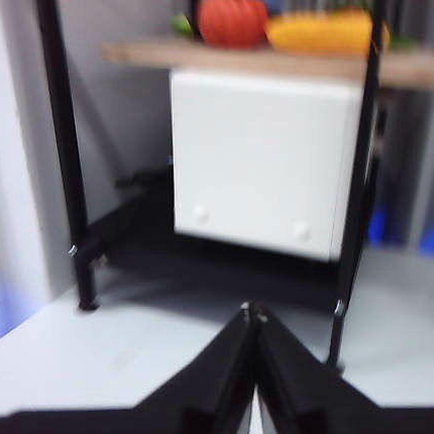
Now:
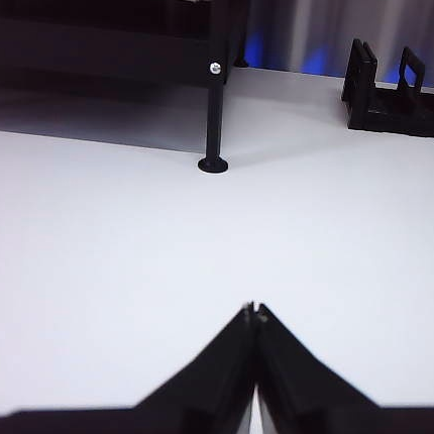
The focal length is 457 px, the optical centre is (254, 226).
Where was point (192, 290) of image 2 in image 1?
out of view
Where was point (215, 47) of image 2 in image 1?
[341, 292]
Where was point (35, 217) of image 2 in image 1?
hidden
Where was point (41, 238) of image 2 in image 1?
hidden
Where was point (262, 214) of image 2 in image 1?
hidden
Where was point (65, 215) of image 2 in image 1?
hidden
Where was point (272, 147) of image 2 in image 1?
[383, 347]
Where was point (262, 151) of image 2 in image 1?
[375, 351]
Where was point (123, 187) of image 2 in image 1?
hidden
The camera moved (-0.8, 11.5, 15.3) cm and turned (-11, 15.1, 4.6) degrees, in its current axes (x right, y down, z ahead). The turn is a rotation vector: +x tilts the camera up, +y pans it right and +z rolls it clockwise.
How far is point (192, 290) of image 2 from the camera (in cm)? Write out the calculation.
Match in image 1: out of view, so can't triangulate
Depth by eye ≈ 29.6 cm
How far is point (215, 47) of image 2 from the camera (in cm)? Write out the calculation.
Match in image 1: (341, 292)
Lens distortion: small
With the camera's turn undone = (341, 292) rotated by (11, -15.1, -4.6) degrees = (220, 201)
Parallax in y = 201 - 47 = 154 px
Pixels from centre = 201 - 226 = -25 px
Depth = (focal length * move down - pixels from centre * move ahead) / parallax = (457 * 11.5 - (-25) * 15.3) / 154 = (5255.5 - (-382.5)) / 154 = 5638 / 154 = 36.6 cm
